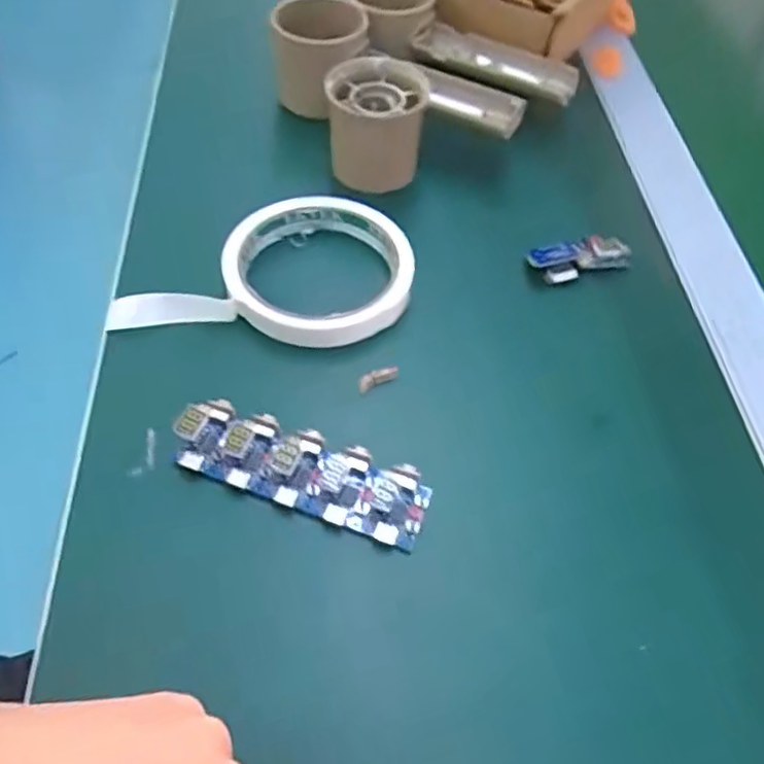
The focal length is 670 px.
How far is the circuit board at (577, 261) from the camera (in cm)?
36.3
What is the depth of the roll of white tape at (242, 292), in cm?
34.1
